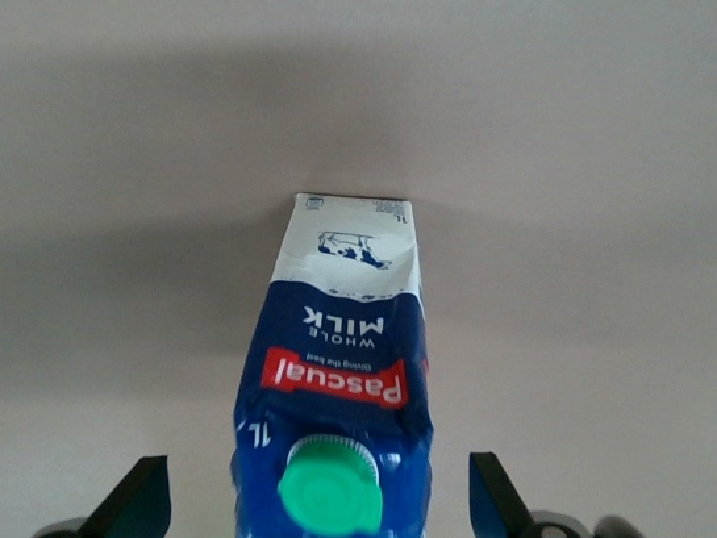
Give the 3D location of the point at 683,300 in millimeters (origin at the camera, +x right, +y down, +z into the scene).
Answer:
(232, 23, 363)

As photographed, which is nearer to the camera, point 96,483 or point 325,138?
point 325,138

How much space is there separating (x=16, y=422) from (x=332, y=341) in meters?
0.362

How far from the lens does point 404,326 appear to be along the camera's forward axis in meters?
0.211

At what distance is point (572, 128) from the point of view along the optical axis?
307mm

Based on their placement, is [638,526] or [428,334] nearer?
[428,334]

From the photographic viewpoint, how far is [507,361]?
0.387 metres

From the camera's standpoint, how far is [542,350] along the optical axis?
382 millimetres

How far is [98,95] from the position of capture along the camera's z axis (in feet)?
0.977

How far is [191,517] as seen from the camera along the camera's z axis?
471mm

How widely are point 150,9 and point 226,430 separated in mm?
311

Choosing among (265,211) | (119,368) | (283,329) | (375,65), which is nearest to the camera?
(283,329)

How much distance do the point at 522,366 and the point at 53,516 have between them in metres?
0.452

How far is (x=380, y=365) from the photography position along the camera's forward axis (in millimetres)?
193

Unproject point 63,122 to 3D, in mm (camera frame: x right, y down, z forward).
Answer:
(-178, -88, 305)

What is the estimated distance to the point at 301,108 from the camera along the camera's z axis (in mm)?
302

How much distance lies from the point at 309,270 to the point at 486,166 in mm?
144

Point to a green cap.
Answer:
(330, 486)
